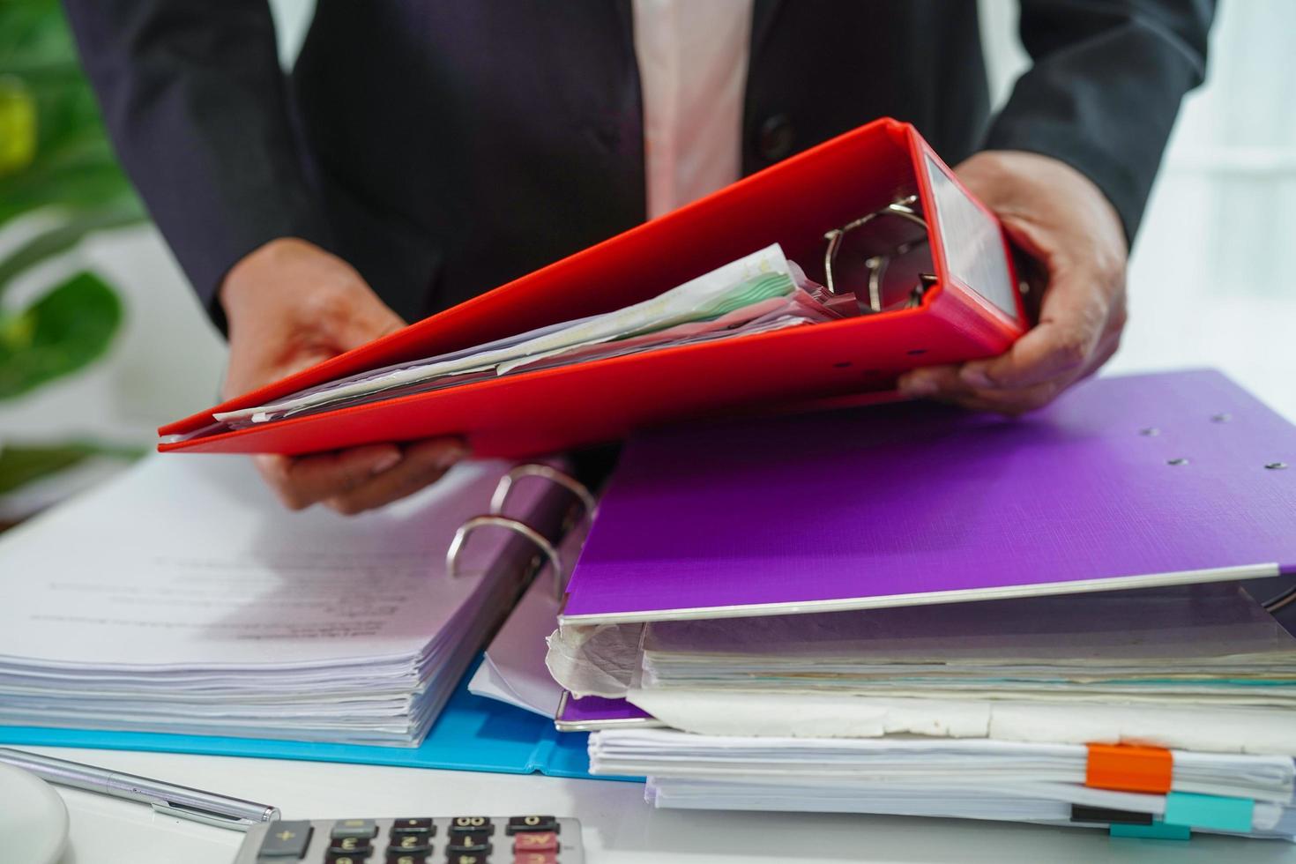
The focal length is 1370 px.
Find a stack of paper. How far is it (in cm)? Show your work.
Pixel: (587, 337)
Edges: (204, 430), (815, 285)
Size in the image = sqrt((815 - 204)^2 + (430 - 285)^2) = 628 px
Actual size: about 21.0 cm
Distance from the camera = focal length * actual size / size in the image = 1370 * 21.0 / 628 = 45.8 cm
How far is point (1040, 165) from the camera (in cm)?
61.1
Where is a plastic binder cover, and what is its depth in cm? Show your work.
Pixel: (703, 366)
Edges: (165, 443), (1001, 236)
Size in the image = sqrt((1001 - 165)^2 + (443 - 236)^2) = 861 px
Actual size: about 30.2 cm
Distance from the camera = focal length * actual size / size in the image = 1370 * 30.2 / 861 = 48.1 cm
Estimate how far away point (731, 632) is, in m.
0.480
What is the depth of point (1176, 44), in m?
0.678
